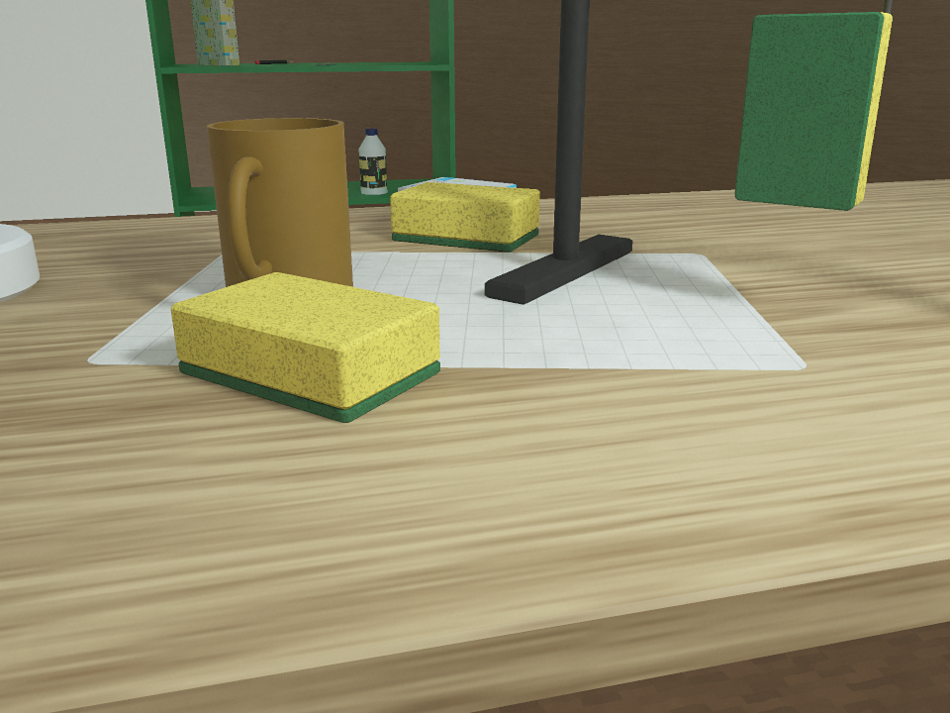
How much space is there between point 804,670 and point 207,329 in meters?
1.242

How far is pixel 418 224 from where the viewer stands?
65.8 cm

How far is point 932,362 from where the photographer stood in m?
0.418

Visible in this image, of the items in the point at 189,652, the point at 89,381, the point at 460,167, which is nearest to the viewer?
the point at 189,652

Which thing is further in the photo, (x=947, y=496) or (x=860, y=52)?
(x=860, y=52)

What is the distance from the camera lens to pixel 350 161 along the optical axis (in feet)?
15.508

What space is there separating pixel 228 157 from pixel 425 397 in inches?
8.05

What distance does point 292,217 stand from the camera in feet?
1.591

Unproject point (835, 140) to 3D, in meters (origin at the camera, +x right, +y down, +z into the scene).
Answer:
(0.189, -0.113, 0.430)

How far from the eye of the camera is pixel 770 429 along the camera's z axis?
34.8 cm

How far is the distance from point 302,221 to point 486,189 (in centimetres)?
22.9

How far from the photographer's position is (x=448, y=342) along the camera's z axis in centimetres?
44.8

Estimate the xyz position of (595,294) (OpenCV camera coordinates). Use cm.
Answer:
(7.8, -4.0, 53.0)

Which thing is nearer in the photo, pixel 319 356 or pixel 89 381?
pixel 319 356

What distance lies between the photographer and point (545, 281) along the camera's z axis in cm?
52.4

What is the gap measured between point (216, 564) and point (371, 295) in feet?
0.587

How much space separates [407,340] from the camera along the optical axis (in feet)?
1.236

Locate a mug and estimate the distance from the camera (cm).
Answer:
(282,198), 47.9 cm
